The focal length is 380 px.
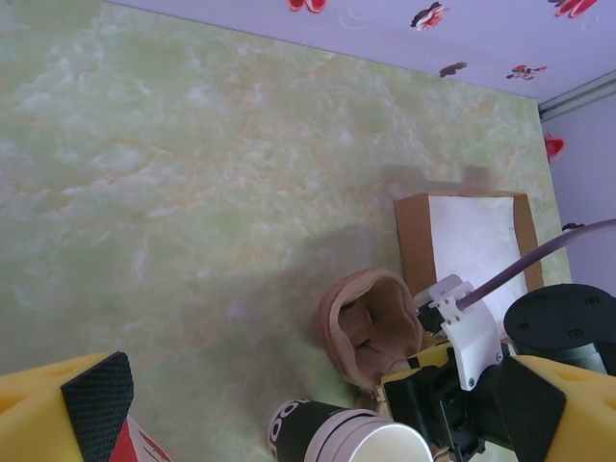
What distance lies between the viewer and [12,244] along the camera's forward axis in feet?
0.964

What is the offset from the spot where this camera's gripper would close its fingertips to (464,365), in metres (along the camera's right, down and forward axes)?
(0.113, 0.069, 0.180)

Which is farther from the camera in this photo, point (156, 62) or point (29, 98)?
point (156, 62)

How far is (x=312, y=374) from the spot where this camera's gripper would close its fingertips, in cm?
32.8

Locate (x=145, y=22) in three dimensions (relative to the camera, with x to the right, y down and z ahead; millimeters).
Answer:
(-162, -208, 374)

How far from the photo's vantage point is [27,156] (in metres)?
0.308

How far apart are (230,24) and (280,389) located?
392 mm

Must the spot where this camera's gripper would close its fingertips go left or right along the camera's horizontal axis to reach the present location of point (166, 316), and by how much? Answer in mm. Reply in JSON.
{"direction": "left", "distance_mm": 128}

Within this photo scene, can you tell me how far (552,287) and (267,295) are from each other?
25.3 cm

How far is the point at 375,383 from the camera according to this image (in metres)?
0.366

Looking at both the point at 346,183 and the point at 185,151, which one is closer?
the point at 185,151

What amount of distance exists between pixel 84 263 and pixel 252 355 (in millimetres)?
174

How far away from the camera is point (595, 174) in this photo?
70.1 centimetres

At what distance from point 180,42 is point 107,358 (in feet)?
1.270

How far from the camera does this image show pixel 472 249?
523 millimetres

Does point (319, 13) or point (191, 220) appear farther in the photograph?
point (319, 13)

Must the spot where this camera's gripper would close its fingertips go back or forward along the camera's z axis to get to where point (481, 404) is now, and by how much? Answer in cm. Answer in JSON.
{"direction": "forward", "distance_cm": 17.9}

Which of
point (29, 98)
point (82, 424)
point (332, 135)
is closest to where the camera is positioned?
point (82, 424)

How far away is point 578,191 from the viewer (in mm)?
726

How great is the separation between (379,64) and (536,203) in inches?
14.89

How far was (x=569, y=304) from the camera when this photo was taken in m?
0.211

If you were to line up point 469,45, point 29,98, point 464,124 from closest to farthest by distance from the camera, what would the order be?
point 29,98, point 469,45, point 464,124

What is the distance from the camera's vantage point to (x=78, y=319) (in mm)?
307

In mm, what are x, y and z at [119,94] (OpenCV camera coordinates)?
(-176, -127, 351)

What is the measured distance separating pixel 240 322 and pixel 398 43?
0.399 meters

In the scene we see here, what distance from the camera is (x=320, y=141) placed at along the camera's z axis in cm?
45.5

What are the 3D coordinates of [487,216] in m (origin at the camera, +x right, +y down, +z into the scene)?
(0.263, -0.021, 0.552)
